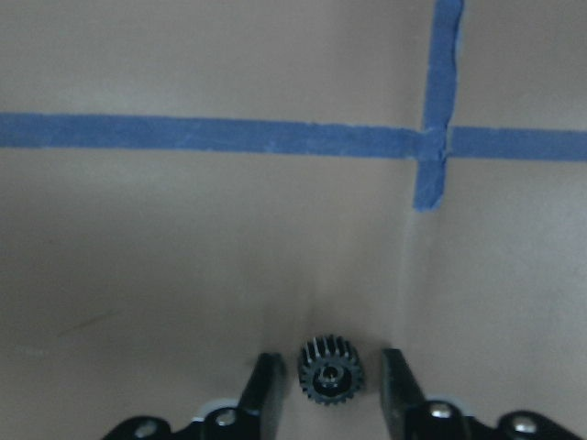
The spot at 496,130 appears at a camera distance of 137 mm.
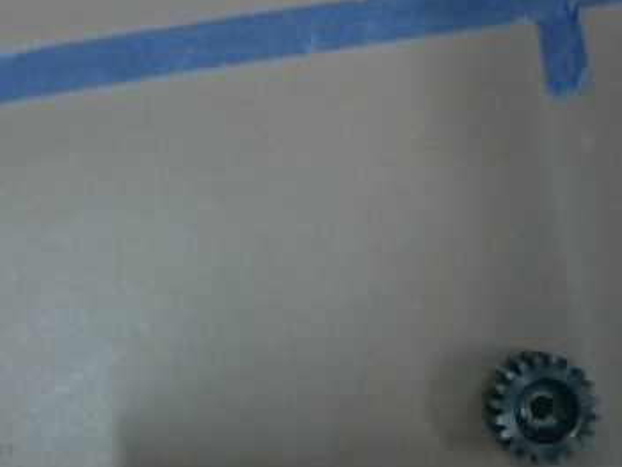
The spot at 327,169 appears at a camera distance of 172 mm.
